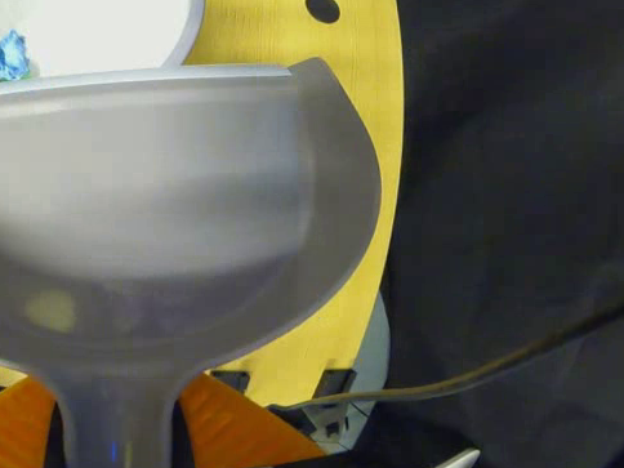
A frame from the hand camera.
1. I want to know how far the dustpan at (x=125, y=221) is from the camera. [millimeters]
144 mm
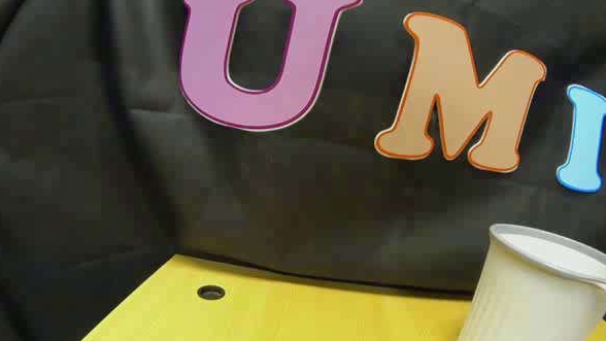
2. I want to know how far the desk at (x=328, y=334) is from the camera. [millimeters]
476 mm
